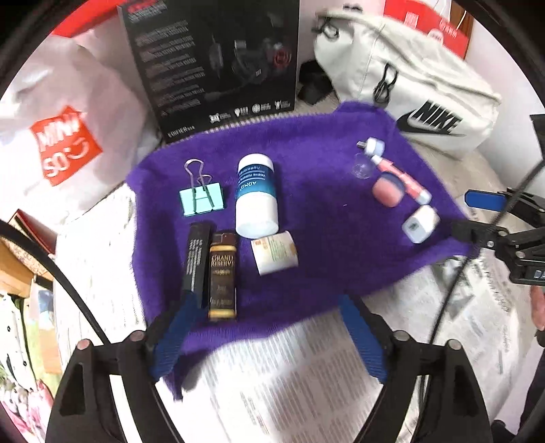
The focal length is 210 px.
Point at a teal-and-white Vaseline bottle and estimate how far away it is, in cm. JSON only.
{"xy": [256, 191], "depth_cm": 17.2}
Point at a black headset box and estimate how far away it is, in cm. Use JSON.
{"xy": [214, 63], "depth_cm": 18.7}
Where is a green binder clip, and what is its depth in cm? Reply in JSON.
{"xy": [203, 199], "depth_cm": 19.9}
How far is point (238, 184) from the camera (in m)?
0.19
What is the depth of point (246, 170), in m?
0.19
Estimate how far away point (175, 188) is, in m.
0.21
